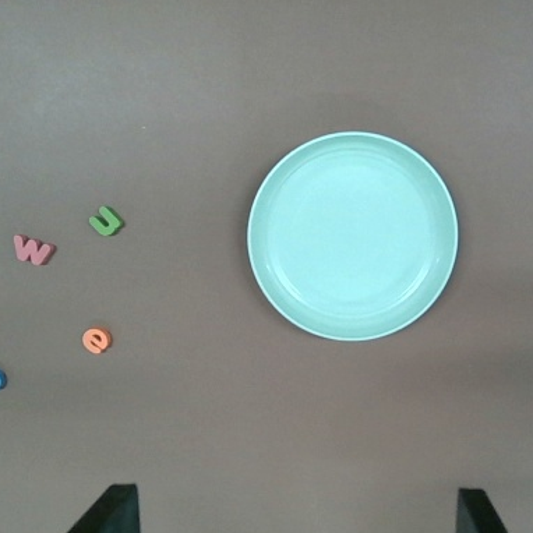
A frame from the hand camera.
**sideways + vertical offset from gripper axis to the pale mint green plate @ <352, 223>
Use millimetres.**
Go 28 mm right and 94 mm up.

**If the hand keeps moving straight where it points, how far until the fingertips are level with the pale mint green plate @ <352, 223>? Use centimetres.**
Something like 37.6 cm.

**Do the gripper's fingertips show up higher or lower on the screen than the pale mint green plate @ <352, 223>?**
The gripper's fingertips are lower in the image.

